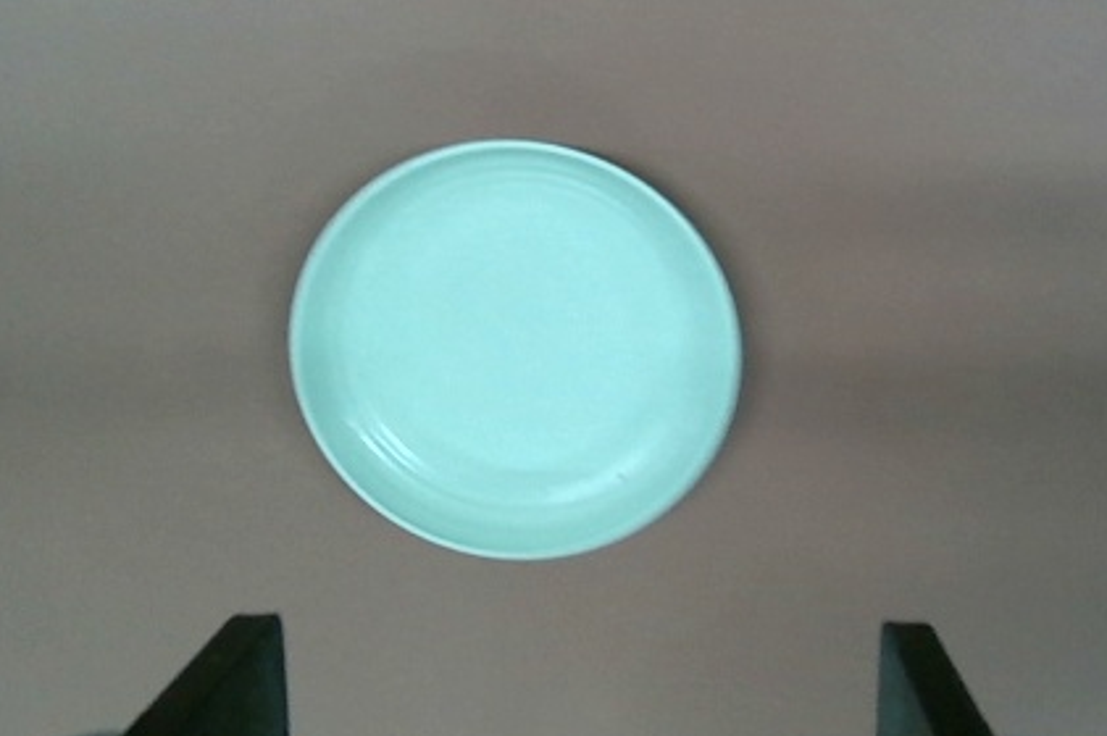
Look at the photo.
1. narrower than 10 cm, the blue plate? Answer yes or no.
No
